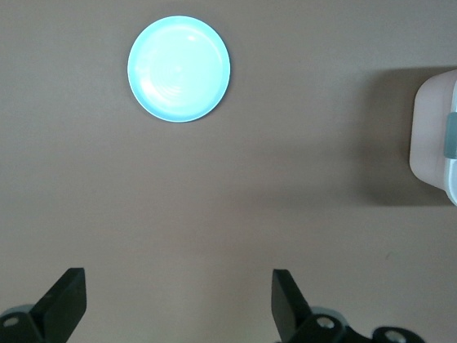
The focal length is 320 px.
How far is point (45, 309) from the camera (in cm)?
11.5
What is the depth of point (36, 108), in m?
0.607
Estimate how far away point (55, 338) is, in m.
0.123
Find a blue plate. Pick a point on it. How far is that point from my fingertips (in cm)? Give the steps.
Where the fingertips would meet: at (178, 287), depth ≈ 16.4 cm
Blue plate: at (178, 68), depth ≈ 57.7 cm
Forward = object depth − fingertip depth = 57.7 − 16.4 = 41.3 cm
Right of the fingertips ≈ -2.6 cm
Down from the fingertips ≈ -24.4 cm
Distance = √(forward² + right² + down²) = √(41.3² + (-2.6)² + (-24.4)²) = 48.0 cm
